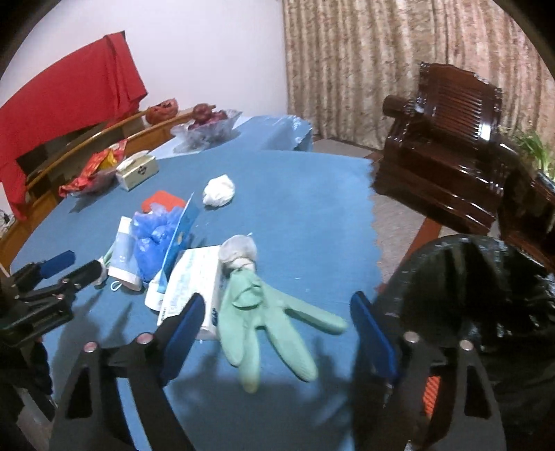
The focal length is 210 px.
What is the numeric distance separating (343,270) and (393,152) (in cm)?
112.5

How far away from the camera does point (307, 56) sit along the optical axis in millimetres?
1705

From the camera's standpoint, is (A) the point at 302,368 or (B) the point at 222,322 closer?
(A) the point at 302,368

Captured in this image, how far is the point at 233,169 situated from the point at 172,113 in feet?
3.896

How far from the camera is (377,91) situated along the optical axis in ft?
4.956

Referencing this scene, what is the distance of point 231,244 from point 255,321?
3.45 inches

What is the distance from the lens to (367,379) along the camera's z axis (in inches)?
4.92

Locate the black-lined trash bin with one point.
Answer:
(486,312)

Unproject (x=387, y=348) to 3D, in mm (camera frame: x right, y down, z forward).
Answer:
(41, 41, 64)

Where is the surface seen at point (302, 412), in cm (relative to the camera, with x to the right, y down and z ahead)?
(2.0, 14.3, 12.9)

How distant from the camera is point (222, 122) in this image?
1.978ft

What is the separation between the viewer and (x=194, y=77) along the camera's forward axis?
1.391m

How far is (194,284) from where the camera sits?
0.201 m

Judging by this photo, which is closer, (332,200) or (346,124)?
(332,200)

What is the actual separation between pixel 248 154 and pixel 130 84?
47.06 inches

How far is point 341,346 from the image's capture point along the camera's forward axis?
170mm

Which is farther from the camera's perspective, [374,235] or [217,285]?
[374,235]

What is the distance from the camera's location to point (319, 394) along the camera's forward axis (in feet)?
0.457
